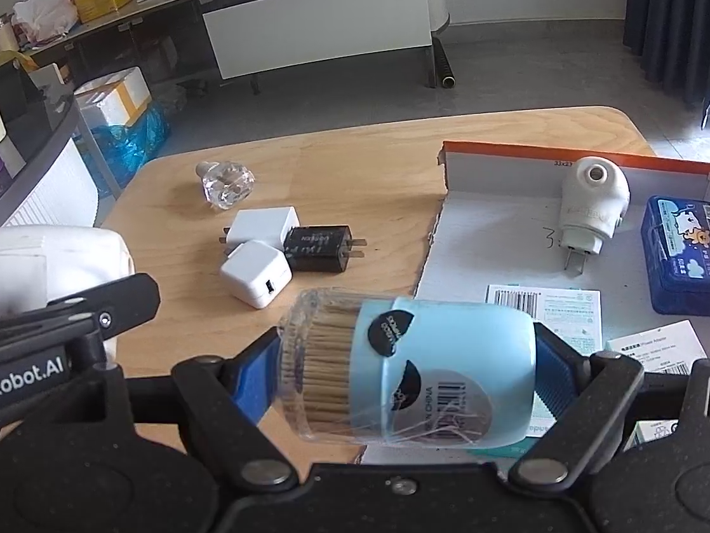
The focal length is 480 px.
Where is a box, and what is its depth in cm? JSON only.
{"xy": [116, 97], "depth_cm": 114.0}
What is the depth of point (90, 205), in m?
0.716
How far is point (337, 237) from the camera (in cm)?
34.9
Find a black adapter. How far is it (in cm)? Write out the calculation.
Position in the image: (310, 247)
Endpoints: (283, 249), (353, 249)
Size in pixels = 353 - 283 = 70 px
Real size ≈ 5.3 cm
Depth = focal length × real size / size in pixels = 480 × 5.3 / 70 = 36.3 cm
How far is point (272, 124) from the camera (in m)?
1.357
